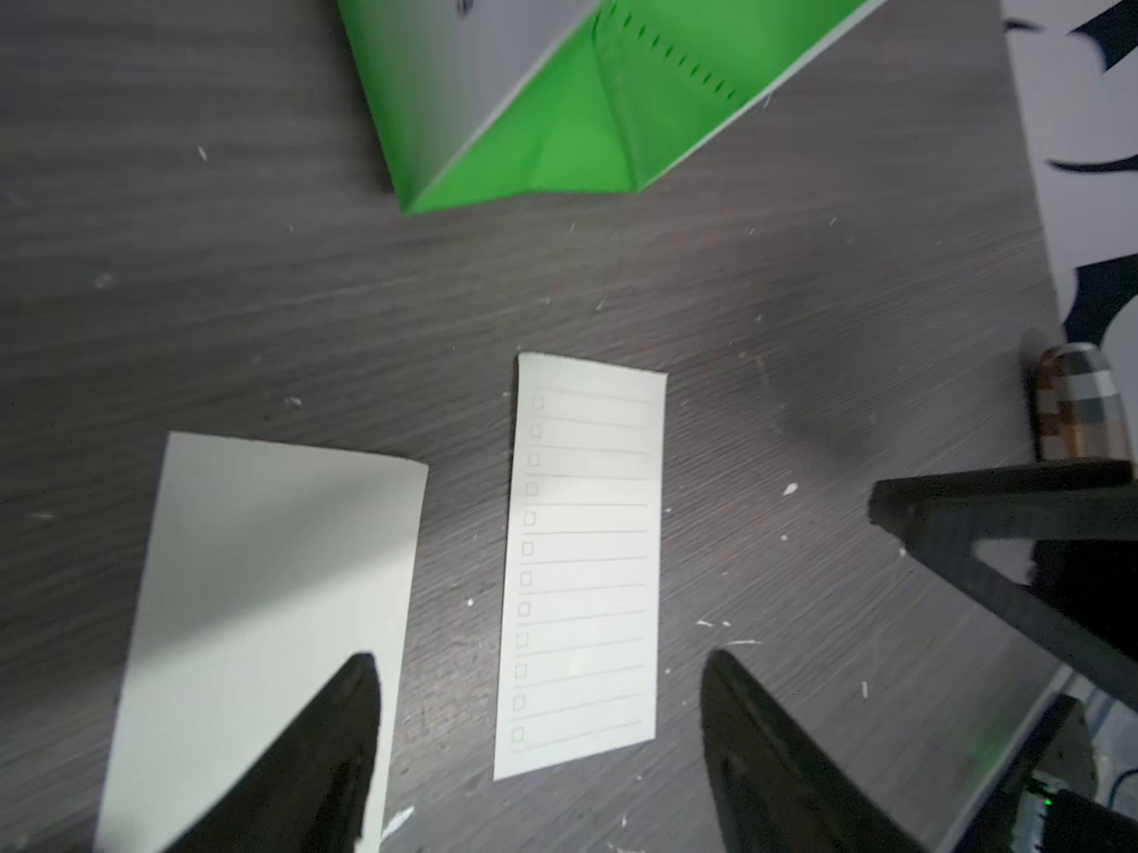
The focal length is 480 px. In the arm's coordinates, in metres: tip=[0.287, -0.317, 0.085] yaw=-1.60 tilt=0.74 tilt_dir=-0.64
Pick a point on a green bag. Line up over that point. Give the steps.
Green bag: at (464, 111)
Where the gripper would land: (437, 600)
Error right in the picture ≈ -0.011 m (as if seen from straight overhead; perspective puts the point's pixel right of the landing spot)
Error up in the picture ≈ 0.118 m
Picture right, in the arm's axes = (cos(yaw), sin(yaw)) = (cos(-1.60), sin(-1.60)) = (-0.029, -1.000)
Picture up, in the arm's axes = (-sin(yaw), cos(yaw)) = (1.000, -0.029)
Move = error right × picture right + error up × picture up = -0.011 × (-0.029, -1.000) + 0.118 × (1.000, -0.029) = (0.118, 0.008) m
New position = tip + move = (0.287, -0.317) + (0.118, 0.008) = (0.405, -0.309) m
Distance to move = √(0.118² + 0.008²) = 0.118 m
Lined up already (within 0.02 m)? 0.118 ≥ 0.02, so no
